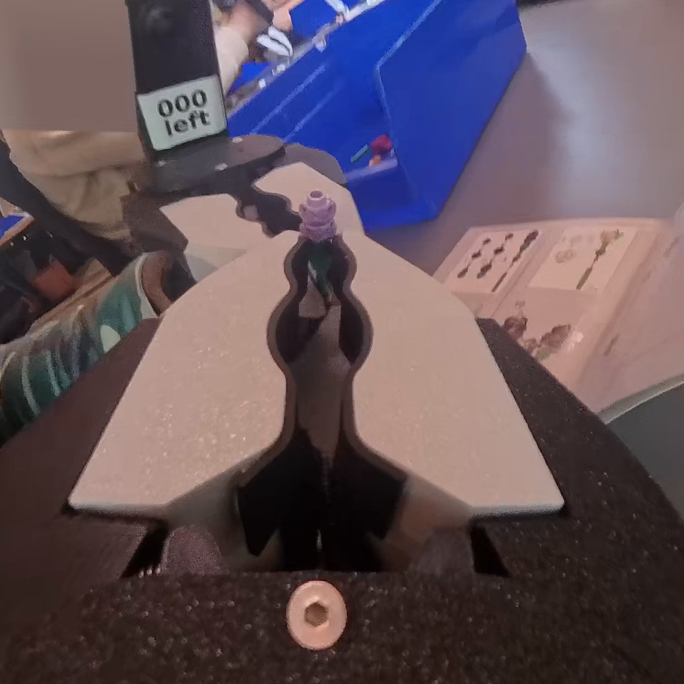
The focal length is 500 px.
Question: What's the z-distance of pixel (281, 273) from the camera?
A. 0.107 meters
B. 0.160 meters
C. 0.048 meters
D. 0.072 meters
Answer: A.

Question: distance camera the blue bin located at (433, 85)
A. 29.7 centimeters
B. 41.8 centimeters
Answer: A.

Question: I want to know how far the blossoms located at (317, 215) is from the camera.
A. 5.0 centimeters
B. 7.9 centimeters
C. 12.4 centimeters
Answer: C.

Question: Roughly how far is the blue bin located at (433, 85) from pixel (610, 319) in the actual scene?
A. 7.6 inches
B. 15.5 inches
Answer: A.

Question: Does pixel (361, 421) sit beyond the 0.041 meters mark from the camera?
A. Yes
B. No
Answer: A.

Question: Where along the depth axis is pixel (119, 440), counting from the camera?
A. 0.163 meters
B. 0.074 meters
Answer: B.

